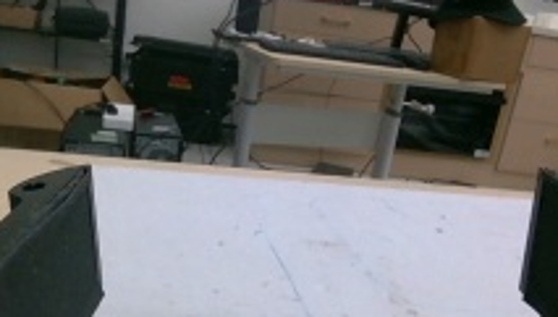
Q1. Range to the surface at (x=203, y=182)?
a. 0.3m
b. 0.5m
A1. b

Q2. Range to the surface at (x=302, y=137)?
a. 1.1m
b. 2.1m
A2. b

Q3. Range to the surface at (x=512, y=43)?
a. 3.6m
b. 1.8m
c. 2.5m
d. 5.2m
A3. b

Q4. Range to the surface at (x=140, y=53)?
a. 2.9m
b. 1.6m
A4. a

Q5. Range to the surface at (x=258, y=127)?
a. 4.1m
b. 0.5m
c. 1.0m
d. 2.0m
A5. d

